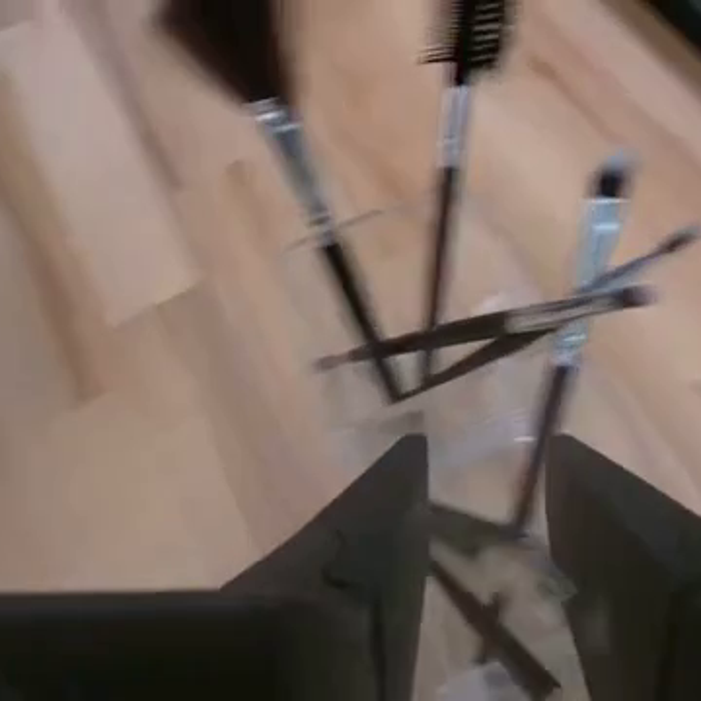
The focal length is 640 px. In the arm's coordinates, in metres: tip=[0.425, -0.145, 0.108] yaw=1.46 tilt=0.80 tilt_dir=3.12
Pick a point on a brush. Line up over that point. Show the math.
Brush: at (226, 30)
Where the gripper would land: (492, 549)
Gap right in the picture: about -0.051 m
Gap up in the picture: about 0.087 m
Picture right, in the arm's axes = (cos(yaw), sin(yaw)) = (cos(1.46), sin(1.46)) = (0.111, 0.994)
Picture up, in the arm's axes = (-sin(yaw), cos(yaw)) = (-0.994, 0.111)
Move = gap right * picture right + gap up * picture up = -0.051 * (0.111, 0.994) + 0.087 * (-0.994, 0.111) = (-0.092, -0.041) m
Target = tip + move = (0.425, -0.145) + (-0.092, -0.041) = (0.333, -0.186) m
Distance to move = sqrt((-0.092)^2 + (-0.041)^2) = 0.101 m
Lined up before the move (within 0.02 m)? 0.101 >= 0.02, so no
